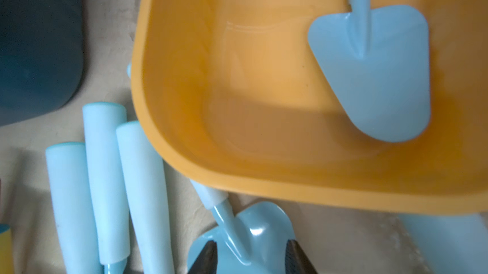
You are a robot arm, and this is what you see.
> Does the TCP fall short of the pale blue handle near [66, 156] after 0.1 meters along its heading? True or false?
False
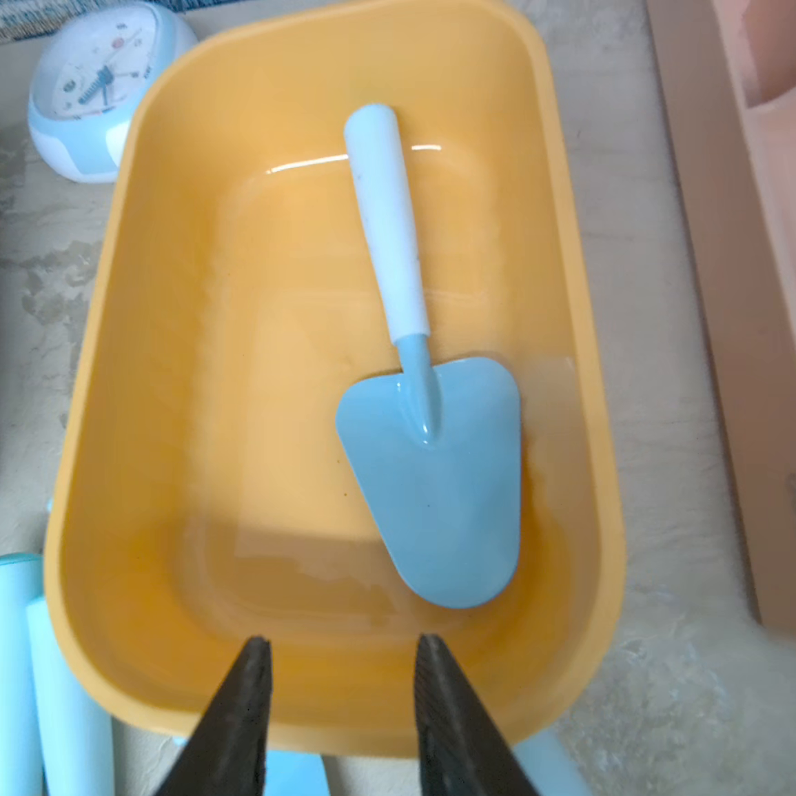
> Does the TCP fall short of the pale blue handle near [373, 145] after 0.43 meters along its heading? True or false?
False
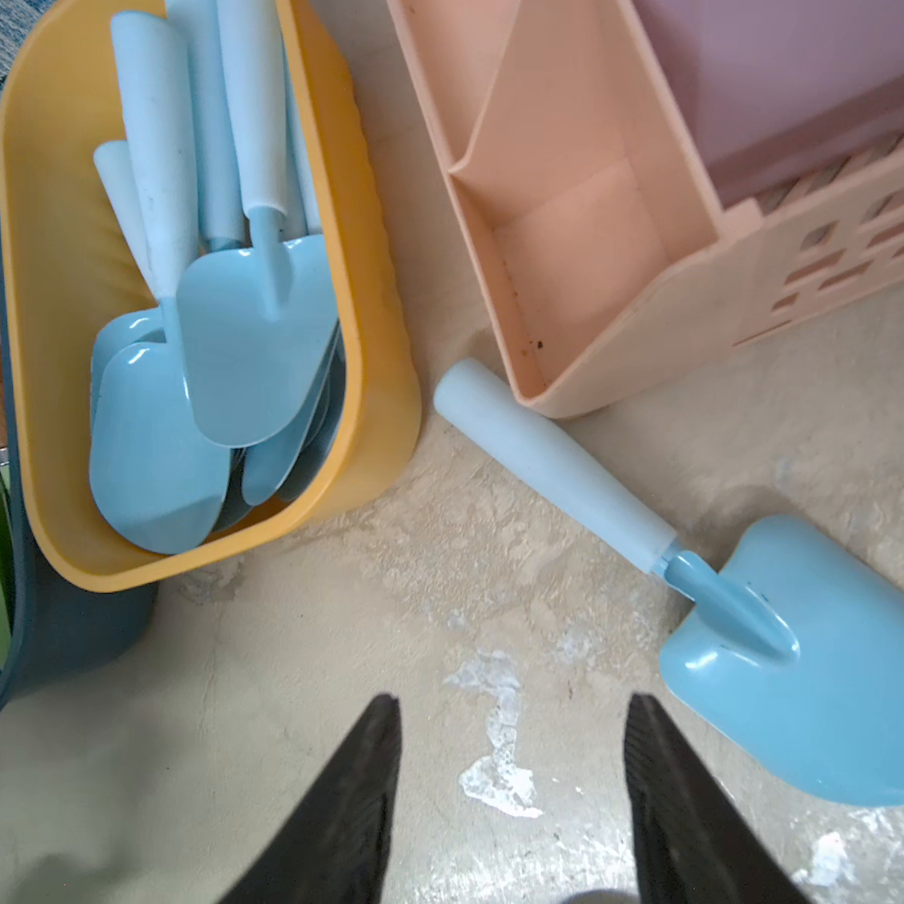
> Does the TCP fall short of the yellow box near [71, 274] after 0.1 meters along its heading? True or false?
True
